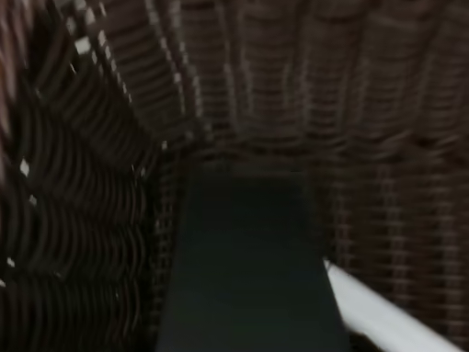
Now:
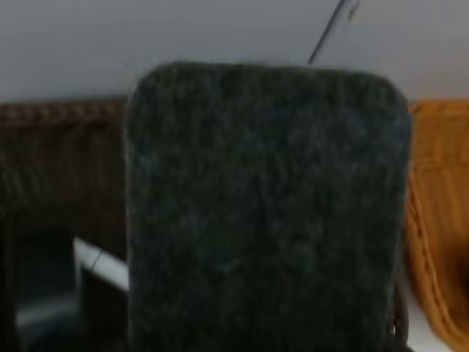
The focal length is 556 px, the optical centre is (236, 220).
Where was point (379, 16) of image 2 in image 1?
out of view
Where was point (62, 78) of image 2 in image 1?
out of view
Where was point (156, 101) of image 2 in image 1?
moved
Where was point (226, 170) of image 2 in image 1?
moved
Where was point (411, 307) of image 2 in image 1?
out of view
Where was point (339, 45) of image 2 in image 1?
out of view
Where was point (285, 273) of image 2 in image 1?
out of view
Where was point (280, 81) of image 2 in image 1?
moved
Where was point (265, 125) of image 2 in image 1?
moved
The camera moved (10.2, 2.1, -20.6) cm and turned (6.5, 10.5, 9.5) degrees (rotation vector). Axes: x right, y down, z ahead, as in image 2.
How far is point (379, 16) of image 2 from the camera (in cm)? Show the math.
Match in image 1: out of view, so can't triangulate
Estimated depth ≈ 37.0 cm
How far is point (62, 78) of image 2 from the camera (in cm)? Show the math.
Match in image 1: out of view, so can't triangulate
Estimated depth ≈ 39.0 cm
